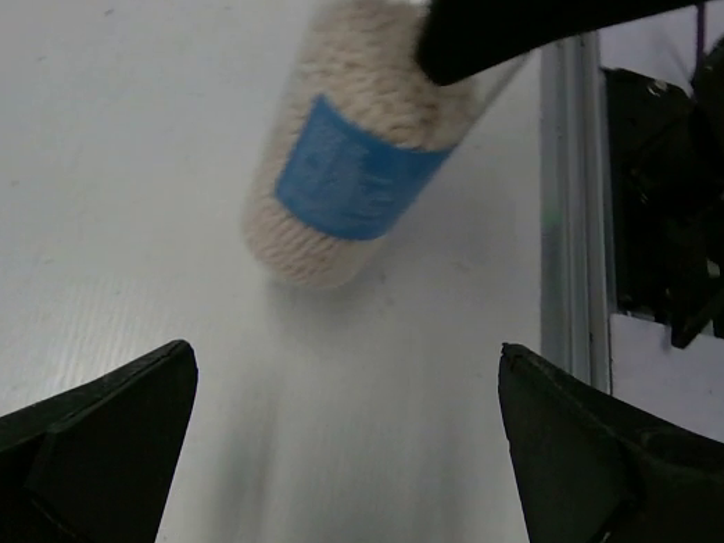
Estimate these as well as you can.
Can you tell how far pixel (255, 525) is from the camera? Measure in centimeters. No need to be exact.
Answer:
26 centimeters
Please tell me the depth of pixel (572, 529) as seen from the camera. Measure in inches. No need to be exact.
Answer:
4 inches
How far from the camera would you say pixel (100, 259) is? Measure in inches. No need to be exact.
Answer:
11 inches
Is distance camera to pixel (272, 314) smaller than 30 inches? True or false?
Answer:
True
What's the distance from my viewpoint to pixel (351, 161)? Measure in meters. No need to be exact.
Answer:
0.16 meters
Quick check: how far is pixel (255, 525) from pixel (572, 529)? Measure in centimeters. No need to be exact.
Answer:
20 centimeters
